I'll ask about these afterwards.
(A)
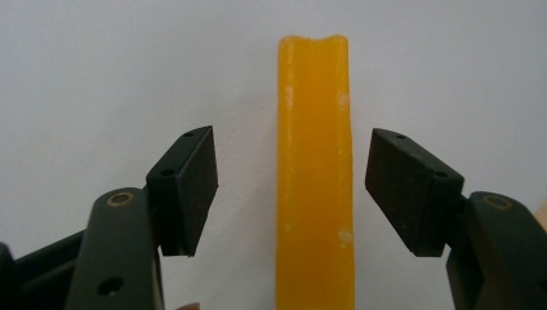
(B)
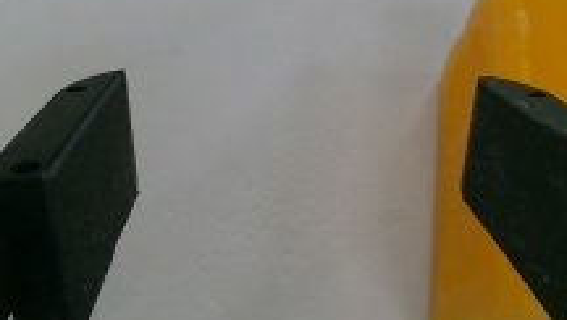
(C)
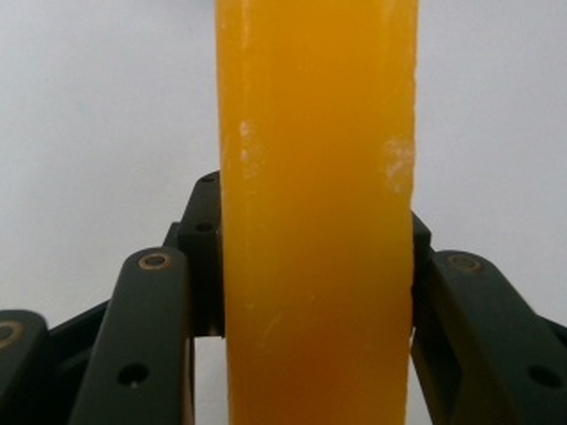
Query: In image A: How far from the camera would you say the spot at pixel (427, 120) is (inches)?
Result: 6.9
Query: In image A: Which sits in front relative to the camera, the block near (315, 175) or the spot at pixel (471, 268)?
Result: spot at pixel (471, 268)
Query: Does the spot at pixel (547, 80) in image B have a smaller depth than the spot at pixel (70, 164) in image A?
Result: yes
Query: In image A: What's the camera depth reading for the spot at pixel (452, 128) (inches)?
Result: 6.8
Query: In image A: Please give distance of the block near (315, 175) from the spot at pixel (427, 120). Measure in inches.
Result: 4.4
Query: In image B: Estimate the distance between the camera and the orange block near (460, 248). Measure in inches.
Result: 6.6
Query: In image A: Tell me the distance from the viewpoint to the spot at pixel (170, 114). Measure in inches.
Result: 7.1
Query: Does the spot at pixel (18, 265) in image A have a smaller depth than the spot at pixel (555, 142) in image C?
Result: yes
